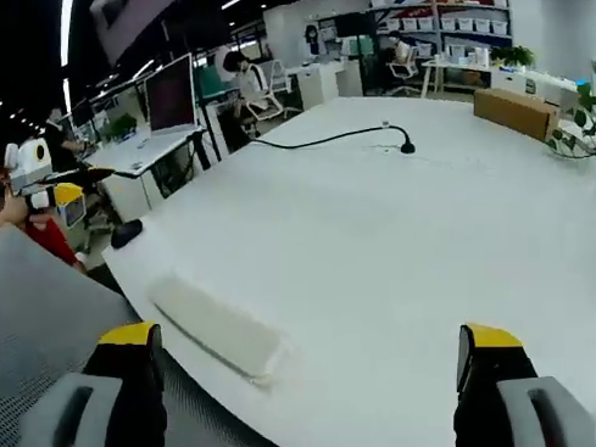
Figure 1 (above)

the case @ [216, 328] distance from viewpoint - 30.1 centimetres
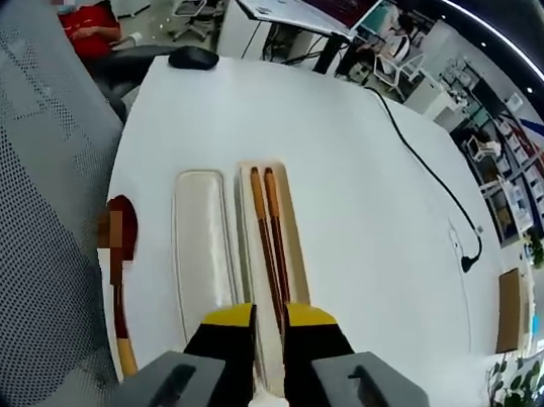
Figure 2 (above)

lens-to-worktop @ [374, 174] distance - 33.0 centimetres
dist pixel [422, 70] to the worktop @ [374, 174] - 372.6 centimetres
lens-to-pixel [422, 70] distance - 232.6 centimetres
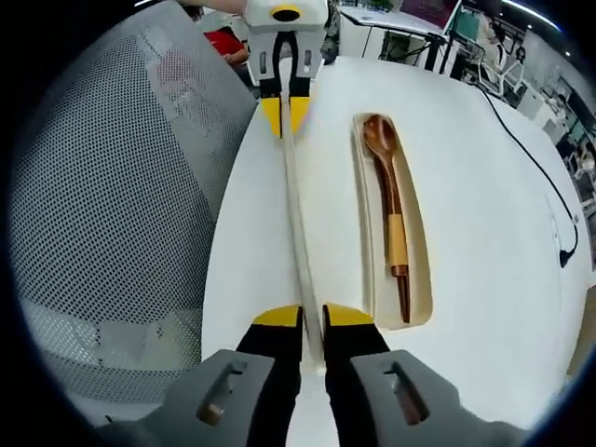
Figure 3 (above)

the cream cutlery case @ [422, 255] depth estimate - 14.6 centimetres
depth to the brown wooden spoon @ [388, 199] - 17.3 centimetres
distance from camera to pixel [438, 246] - 16.5 centimetres
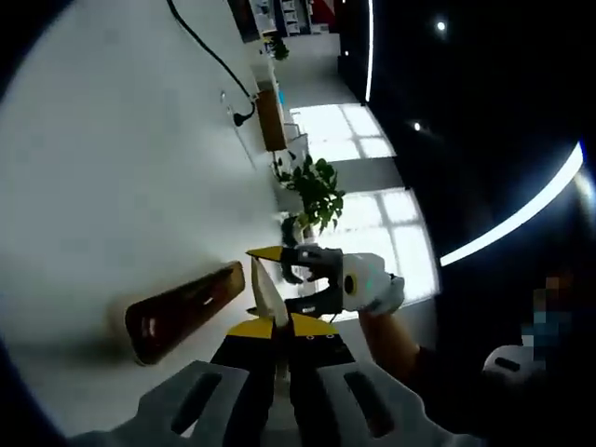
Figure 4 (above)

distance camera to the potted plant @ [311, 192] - 101.1 centimetres
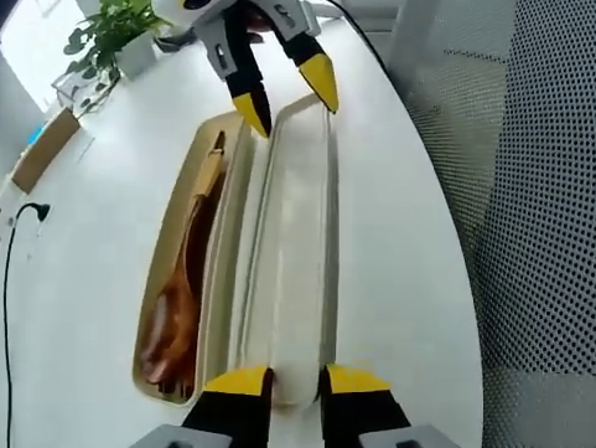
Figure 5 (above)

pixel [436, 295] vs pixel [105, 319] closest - pixel [436, 295]
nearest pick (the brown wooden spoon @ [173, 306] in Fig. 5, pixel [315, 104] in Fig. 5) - the brown wooden spoon @ [173, 306] in Fig. 5
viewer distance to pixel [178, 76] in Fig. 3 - 14.7 centimetres
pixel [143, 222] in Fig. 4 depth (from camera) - 14.5 centimetres
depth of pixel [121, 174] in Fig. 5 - 28.5 centimetres
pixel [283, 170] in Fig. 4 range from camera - 91.6 centimetres
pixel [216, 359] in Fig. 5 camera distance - 12.8 centimetres
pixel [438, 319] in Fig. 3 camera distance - 13.5 centimetres
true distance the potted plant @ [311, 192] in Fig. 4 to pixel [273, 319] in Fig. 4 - 94.7 centimetres
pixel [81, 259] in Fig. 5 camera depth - 21.9 centimetres
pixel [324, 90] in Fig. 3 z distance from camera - 28.9 centimetres
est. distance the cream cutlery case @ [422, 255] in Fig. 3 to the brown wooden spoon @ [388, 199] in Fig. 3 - 6.0 centimetres
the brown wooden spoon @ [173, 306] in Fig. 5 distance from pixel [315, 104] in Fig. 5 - 20.1 centimetres
